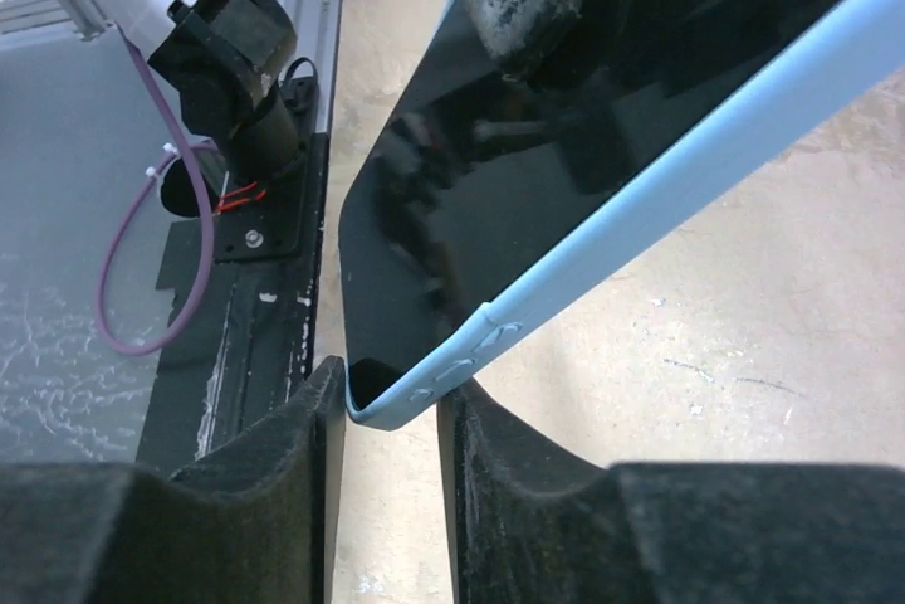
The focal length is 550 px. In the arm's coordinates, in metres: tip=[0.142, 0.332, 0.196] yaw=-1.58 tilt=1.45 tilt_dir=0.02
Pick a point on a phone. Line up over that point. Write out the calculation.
Phone: at (527, 181)
Going straight down, the gripper lands at: (392, 366)
Gap right in the picture ≈ 0.037 m
Gap up in the picture ≈ -0.003 m
Picture right, in the arm's axes = (cos(yaw), sin(yaw)) = (cos(-1.58), sin(-1.58)) = (-0.009, -1.000)
Picture up, in the arm's axes = (-sin(yaw), cos(yaw)) = (1.000, -0.009)
Move = gap right × picture right + gap up × picture up = 0.037 × (-0.009, -1.000) + (-0.003) × (1.000, -0.009) = (-0.003, -0.037) m
New position = tip + move = (0.142, 0.332) + (-0.003, -0.037) = (0.139, 0.295) m
Length of the move = √((-0.003)² + (-0.037)²) = 0.037 m
Already lined up (within 0.02 m)? 0.037 ≥ 0.02, so no
